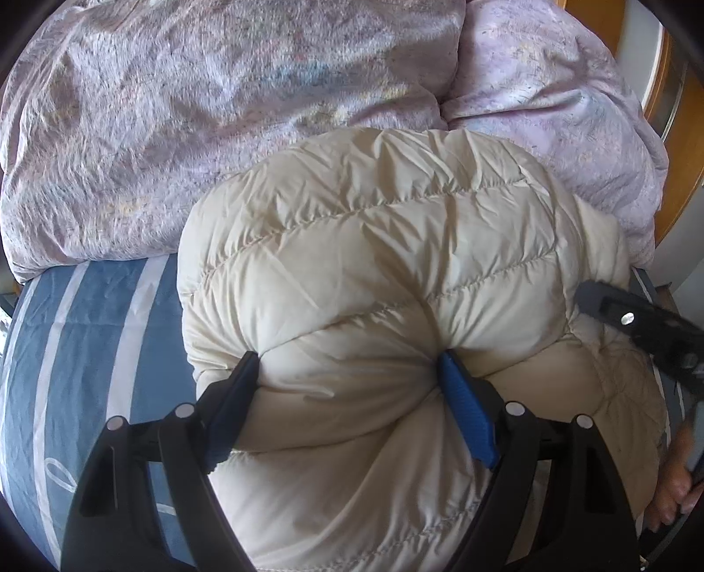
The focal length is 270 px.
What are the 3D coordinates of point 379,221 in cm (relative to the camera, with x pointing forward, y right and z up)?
(10.5, 1.2, 2.6)

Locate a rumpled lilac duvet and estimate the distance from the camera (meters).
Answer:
(220, 110), 0.161 meters

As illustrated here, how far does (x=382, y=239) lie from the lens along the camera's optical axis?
10.3 cm

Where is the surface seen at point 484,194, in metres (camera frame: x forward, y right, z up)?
(0.115, 0.065, 0.045)

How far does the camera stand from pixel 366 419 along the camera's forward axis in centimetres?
9.2

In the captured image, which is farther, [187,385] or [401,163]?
[187,385]

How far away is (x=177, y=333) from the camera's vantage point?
7.14 inches

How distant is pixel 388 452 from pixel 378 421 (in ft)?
0.044

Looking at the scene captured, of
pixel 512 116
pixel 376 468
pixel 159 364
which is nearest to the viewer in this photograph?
pixel 376 468

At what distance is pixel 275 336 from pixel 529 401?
0.111m

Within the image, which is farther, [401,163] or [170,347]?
[170,347]

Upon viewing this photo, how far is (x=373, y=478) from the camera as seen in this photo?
0.253ft

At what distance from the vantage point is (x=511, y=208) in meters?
0.110

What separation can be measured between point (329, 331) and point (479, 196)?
0.093 m

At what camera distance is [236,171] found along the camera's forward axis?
18.6 centimetres

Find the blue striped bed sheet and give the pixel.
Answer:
(88, 343)

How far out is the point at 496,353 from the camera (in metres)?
0.109

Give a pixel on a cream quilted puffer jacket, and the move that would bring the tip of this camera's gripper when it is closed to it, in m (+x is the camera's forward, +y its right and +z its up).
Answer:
[374, 247], offset (-0.029, 0.009, 0.050)

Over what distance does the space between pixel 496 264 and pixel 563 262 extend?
48mm

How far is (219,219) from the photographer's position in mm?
110
